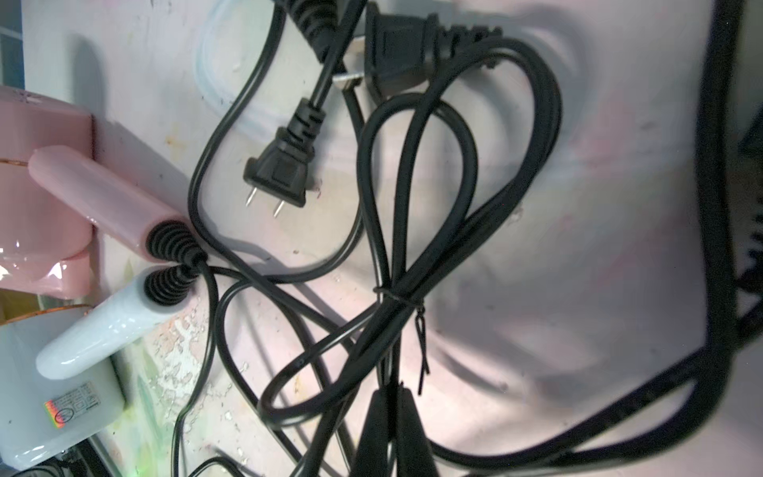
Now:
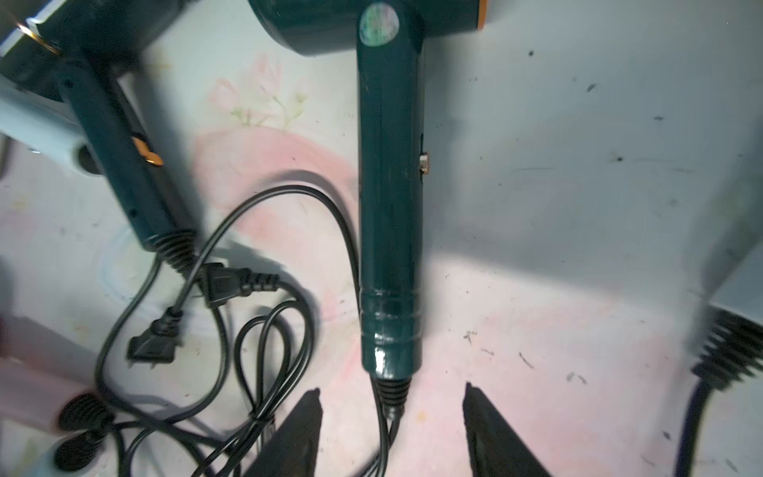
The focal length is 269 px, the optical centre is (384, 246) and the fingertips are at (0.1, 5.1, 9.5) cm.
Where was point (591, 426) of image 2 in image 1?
out of view
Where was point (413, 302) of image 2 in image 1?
out of view
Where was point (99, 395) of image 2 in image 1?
[191, 228]
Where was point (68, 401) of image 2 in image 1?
[158, 222]
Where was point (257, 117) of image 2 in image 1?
out of view
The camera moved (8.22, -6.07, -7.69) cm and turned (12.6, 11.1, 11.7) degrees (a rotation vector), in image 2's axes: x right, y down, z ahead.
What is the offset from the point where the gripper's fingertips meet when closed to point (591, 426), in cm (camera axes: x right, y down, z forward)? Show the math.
In image 1: out of view, so can't triangulate
Depth ≈ 14.0 cm
Right of the camera ≈ 10.8 cm
Down from the camera ≈ 8.8 cm
Offset = (right, down, depth) - fingertips = (10.8, 8.8, 14.0) - (0.1, 5.1, 9.5) = (10.7, 3.7, 4.5) cm
Between the fingers? no
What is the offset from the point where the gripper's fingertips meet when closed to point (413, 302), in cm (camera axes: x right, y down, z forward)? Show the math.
In image 1: out of view, so can't triangulate
Depth ≈ 12.2 cm
Right of the camera = (x - centre x) · depth / focal length = (413 - 384) · 12.2 / 269 = 1.3 cm
Down from the camera = (y - centre y) · depth / focal length = (302 - 246) · 12.2 / 269 = 2.5 cm
Offset = (right, down, depth) - fingertips = (1.3, 2.5, 12.2) - (0.1, 5.1, 9.5) = (1.2, -2.6, 2.7) cm
Between the fingers? no
